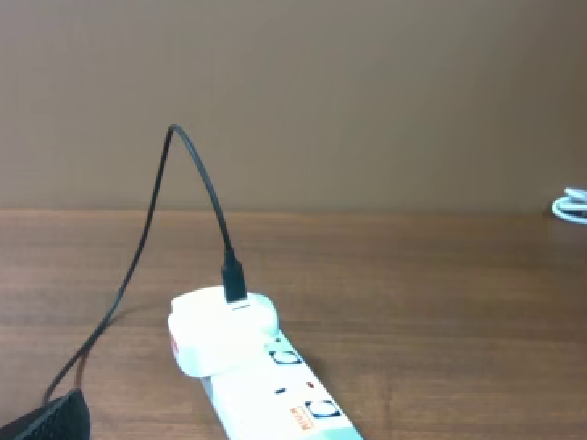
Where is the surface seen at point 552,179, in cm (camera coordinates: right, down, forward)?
(32.1, -5.0, 62.1)

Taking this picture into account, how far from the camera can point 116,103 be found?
60.6cm

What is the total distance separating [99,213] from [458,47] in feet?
1.49

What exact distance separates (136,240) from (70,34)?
228mm

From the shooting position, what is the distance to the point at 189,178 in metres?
0.64

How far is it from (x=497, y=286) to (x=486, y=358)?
0.12 metres

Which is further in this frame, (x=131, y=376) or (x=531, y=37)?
(x=531, y=37)

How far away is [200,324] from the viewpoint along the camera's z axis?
1.107 feet

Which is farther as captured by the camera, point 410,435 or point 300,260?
point 300,260

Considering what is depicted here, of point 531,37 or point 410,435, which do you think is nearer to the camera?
point 410,435

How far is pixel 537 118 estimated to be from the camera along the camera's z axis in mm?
591

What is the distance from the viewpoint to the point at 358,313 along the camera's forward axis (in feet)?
1.46

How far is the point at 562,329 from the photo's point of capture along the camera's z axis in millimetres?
415

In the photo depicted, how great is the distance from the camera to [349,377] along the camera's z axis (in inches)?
14.65

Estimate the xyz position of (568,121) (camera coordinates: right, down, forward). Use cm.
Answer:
(32.5, -11.6, 59.0)

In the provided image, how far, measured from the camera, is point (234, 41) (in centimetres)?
57.1

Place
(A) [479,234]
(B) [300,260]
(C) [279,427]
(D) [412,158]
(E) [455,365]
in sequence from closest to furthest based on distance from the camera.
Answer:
(C) [279,427] → (E) [455,365] → (B) [300,260] → (A) [479,234] → (D) [412,158]

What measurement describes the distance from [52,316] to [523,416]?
37.4 centimetres

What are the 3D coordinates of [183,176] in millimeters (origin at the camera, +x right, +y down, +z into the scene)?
(-129, -51, 639)

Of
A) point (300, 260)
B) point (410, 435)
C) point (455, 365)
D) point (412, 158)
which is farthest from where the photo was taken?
point (412, 158)

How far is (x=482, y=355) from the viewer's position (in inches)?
15.36

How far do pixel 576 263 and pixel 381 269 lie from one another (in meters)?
0.21

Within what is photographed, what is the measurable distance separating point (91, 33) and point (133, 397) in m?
0.40
